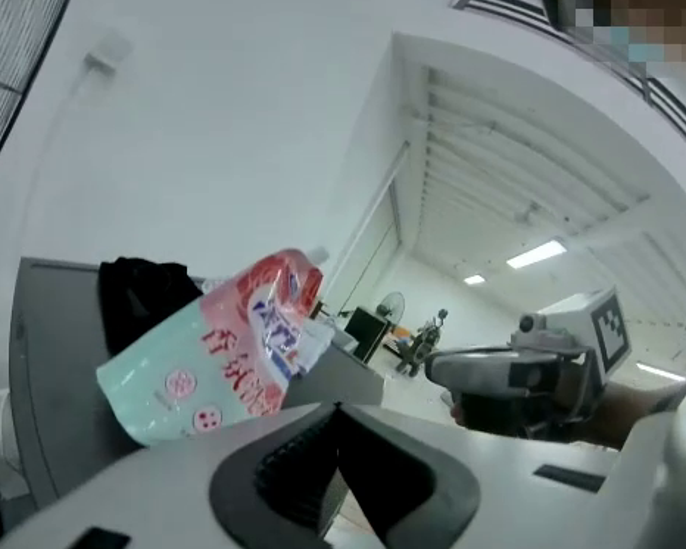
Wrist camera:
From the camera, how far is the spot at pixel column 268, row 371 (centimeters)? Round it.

19 centimetres.

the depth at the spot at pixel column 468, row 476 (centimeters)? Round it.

4 centimetres.

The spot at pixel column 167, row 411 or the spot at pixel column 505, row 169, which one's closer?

The spot at pixel column 167, row 411.

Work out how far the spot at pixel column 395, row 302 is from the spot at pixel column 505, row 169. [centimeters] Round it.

236 centimetres.

